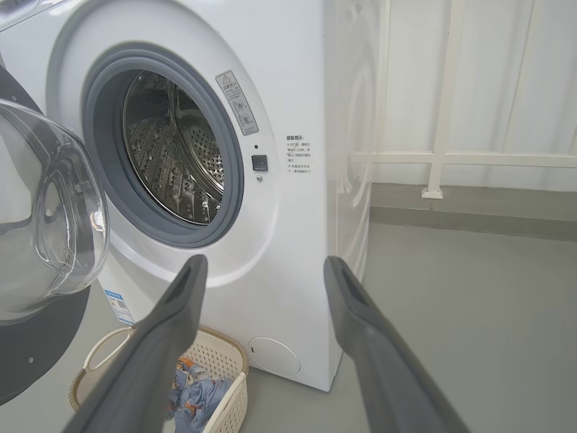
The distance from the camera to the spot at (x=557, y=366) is 0.600 metres.
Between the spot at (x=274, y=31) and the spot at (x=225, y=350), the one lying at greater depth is the spot at (x=225, y=350).
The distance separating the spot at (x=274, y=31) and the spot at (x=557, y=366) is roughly 0.792 metres.
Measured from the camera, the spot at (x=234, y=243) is 0.498 metres away.
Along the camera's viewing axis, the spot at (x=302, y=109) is 0.349 metres out.
